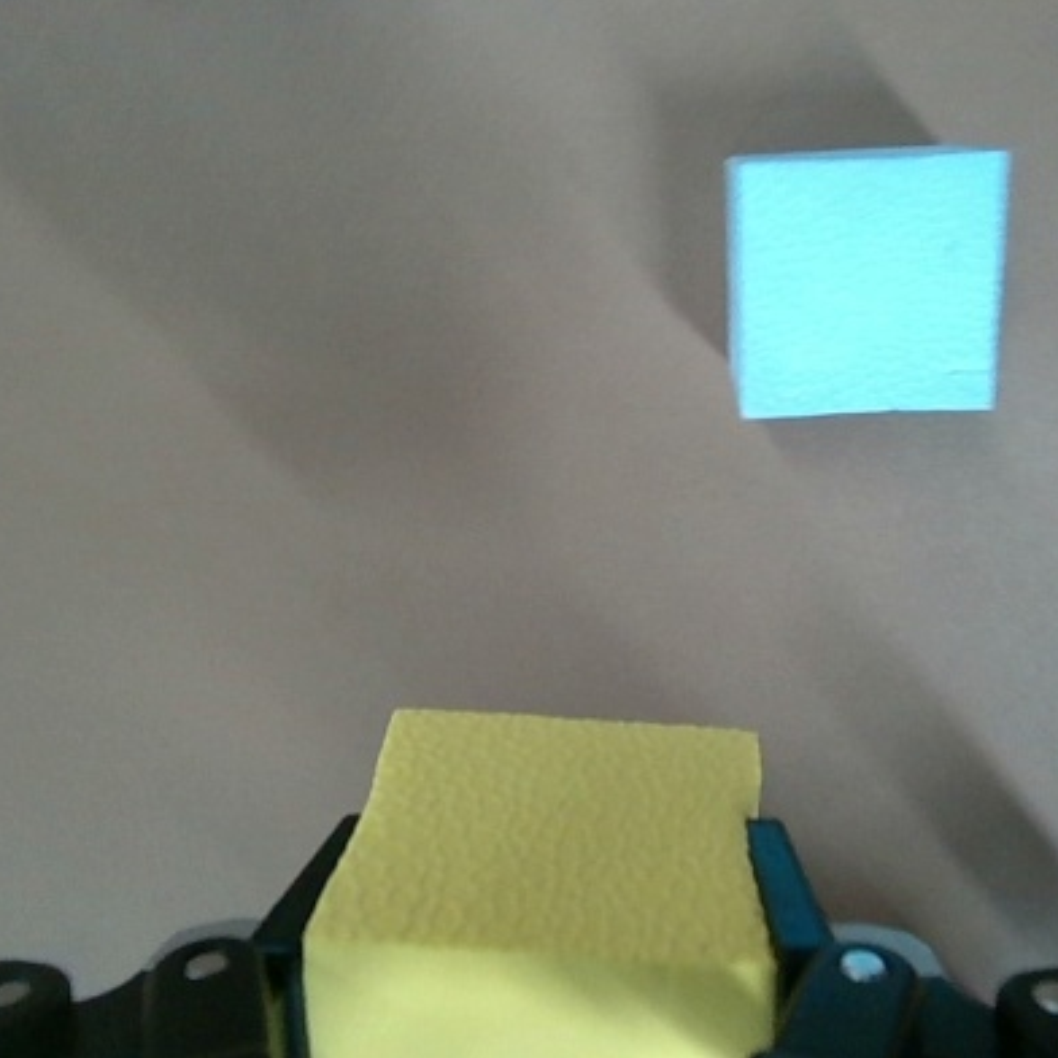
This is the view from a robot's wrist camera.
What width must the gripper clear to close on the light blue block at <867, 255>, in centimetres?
Probably around 6.2 cm.

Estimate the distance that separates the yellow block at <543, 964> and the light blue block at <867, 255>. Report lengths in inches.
Best guess: 6.9 in.

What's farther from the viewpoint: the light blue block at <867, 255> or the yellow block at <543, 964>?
The light blue block is the farther one.

